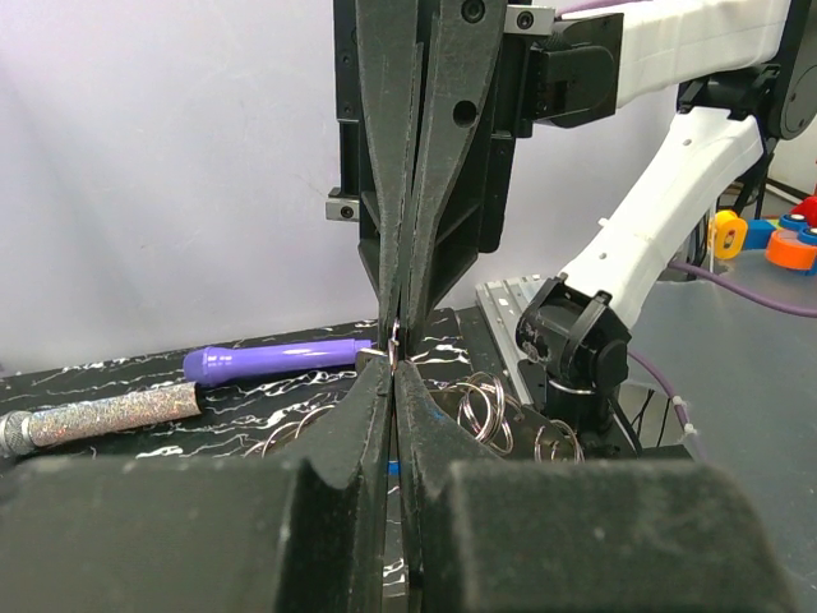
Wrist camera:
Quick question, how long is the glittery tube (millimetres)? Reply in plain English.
The span of the glittery tube along its longest direction is 184 millimeters.
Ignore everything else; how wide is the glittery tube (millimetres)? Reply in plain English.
In reality, the glittery tube is 38 millimeters wide.
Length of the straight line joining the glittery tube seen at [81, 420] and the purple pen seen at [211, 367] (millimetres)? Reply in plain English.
Measured point to point, the glittery tube seen at [81, 420] and the purple pen seen at [211, 367] are 151 millimeters apart.
